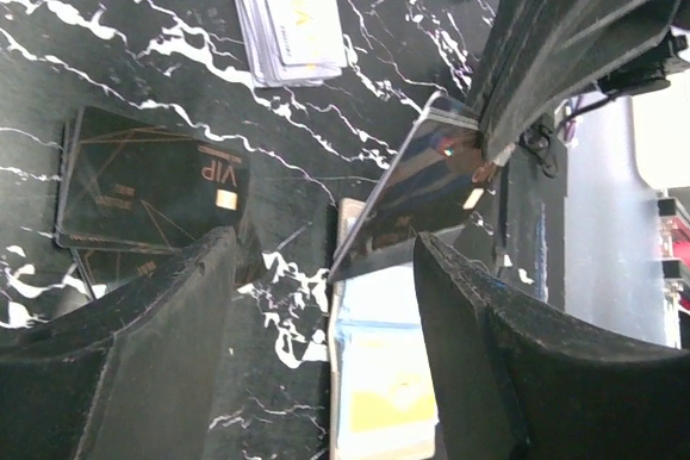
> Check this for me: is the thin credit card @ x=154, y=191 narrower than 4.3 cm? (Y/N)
N
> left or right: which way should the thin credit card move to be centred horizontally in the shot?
right
